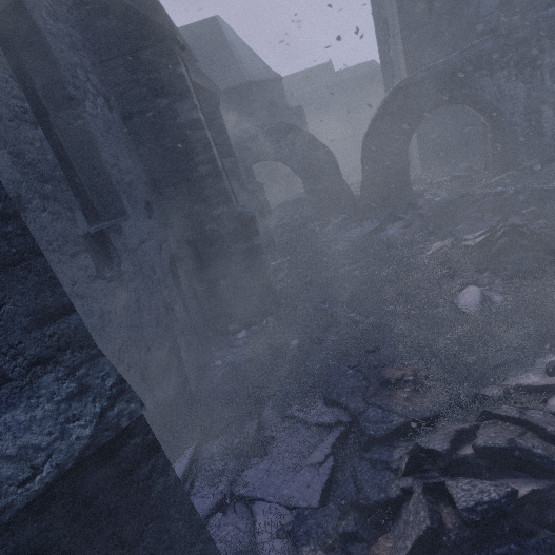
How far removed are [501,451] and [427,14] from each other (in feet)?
60.7

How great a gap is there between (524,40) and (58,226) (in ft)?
42.3

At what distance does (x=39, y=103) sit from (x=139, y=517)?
4603 mm

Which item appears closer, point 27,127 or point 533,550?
point 533,550

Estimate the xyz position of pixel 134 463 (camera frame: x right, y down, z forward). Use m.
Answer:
(-0.65, 0.85, 1.54)

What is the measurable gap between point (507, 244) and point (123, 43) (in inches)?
267

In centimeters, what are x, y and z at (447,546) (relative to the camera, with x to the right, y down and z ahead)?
(98, 155, 190)

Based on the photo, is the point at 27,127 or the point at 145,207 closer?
the point at 27,127

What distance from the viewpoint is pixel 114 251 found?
412 cm

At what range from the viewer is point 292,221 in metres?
13.0

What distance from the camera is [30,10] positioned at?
387 cm

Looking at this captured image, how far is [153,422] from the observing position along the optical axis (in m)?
3.87

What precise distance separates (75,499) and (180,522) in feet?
1.89

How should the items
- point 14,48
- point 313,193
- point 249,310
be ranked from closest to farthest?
1. point 14,48
2. point 249,310
3. point 313,193

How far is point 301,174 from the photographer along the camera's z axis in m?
12.4

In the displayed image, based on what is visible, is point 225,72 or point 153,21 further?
point 225,72

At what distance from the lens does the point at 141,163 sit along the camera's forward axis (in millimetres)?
5739

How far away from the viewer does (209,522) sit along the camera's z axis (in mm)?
2971

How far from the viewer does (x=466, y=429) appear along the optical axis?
2673 millimetres

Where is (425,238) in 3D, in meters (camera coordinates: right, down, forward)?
(3.38, -0.89, 7.58)

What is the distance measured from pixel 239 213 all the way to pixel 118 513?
5.06m

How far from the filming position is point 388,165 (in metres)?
11.1

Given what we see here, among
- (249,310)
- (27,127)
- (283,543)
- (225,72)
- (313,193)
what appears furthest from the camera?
(225,72)
